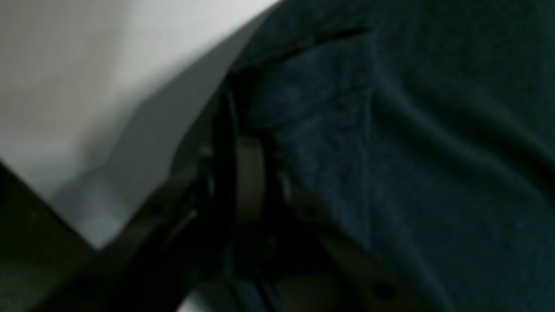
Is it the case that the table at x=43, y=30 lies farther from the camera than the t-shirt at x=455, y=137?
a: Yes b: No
b
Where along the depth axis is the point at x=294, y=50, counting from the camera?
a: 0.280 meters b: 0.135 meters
b
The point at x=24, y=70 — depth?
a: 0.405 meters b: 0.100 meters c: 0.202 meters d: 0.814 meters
b
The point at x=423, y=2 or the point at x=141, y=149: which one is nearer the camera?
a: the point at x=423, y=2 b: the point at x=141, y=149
b
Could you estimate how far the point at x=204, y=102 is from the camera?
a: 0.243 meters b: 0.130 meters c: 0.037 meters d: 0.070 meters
b
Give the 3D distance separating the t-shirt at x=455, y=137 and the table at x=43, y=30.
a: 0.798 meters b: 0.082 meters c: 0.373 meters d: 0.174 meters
d
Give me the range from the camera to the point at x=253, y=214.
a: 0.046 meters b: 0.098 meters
b
